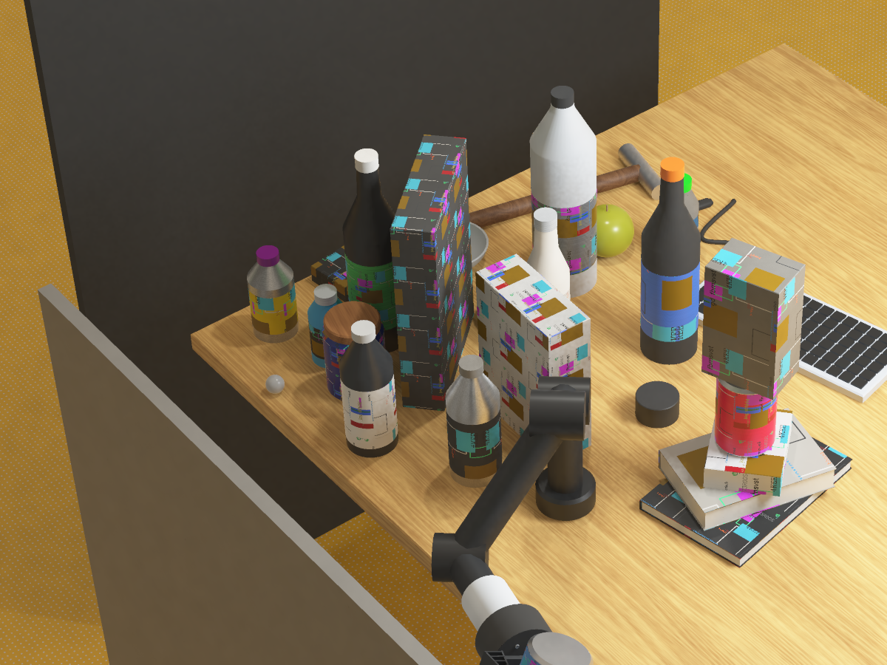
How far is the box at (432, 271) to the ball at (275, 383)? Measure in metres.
0.31 metres
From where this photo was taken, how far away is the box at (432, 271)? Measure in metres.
3.10 metres
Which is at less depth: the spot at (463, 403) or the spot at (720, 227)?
the spot at (463, 403)
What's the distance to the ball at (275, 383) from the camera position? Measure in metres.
3.27 metres
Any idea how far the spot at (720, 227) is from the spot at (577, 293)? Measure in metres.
0.25 metres
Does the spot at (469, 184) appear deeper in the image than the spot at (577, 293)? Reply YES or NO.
YES
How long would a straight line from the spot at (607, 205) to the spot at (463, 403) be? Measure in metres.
0.50 metres
